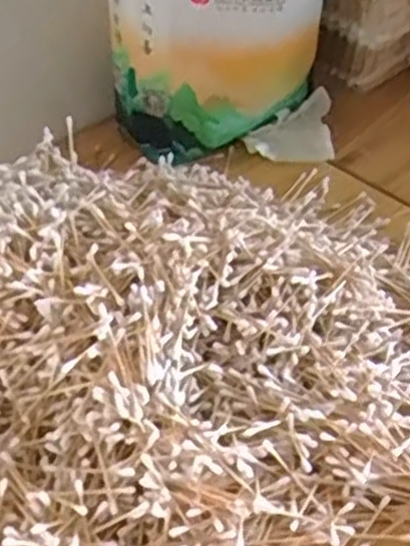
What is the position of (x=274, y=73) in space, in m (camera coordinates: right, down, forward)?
(0.076, -0.215, 0.845)

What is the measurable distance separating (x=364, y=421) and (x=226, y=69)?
1.355ft

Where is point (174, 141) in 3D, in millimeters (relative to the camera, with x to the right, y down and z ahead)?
(-32, -147, 890)

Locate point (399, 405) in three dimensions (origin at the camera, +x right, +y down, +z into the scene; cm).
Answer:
(15.6, 10.6, 61.3)

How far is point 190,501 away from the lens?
1.788 feet

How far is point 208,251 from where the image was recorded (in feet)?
2.192

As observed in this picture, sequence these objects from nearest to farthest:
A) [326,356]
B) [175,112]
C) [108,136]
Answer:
[326,356] → [175,112] → [108,136]

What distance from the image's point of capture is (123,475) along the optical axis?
55.2 centimetres

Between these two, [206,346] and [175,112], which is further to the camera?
[175,112]

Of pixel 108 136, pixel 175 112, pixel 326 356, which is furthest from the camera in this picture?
pixel 108 136

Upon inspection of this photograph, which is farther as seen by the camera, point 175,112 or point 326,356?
point 175,112

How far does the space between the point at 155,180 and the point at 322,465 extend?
0.335 metres

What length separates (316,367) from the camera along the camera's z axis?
63.0cm

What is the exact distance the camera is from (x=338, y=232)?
0.780 meters

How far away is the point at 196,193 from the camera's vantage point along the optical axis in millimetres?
752

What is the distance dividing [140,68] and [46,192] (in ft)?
0.645

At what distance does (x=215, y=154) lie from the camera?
0.908 metres

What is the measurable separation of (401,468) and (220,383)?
0.155m

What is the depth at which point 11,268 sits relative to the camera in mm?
644

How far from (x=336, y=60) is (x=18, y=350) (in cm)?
57.2

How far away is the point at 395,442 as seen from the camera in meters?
0.583

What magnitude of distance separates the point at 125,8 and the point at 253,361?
15.67 inches
